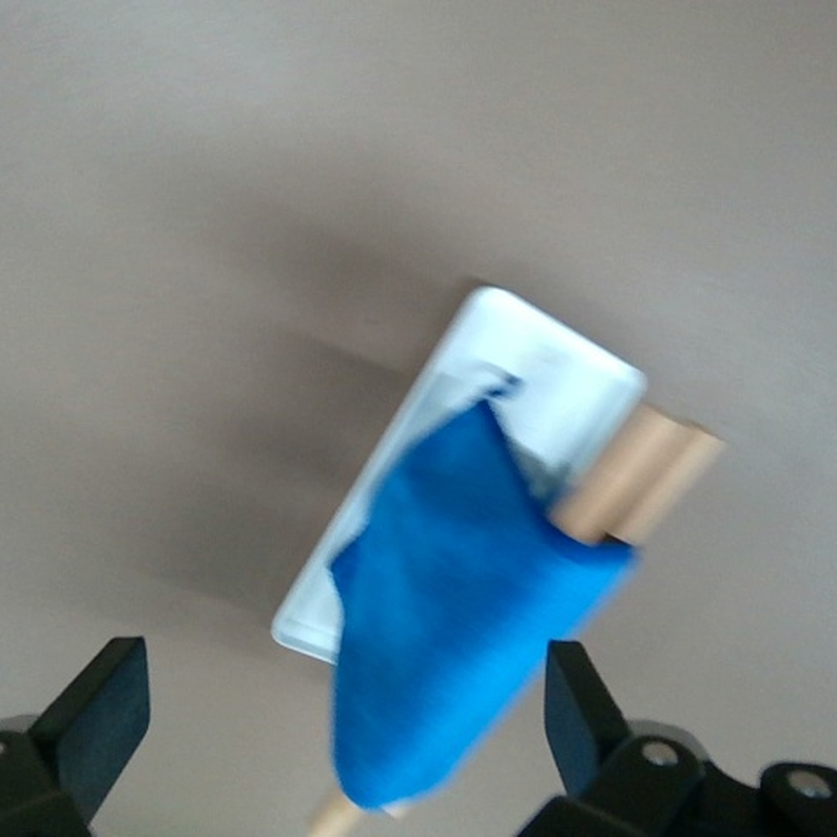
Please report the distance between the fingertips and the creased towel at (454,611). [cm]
approximately 11.5 centimeters
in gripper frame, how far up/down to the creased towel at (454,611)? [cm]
2.2 centimeters down
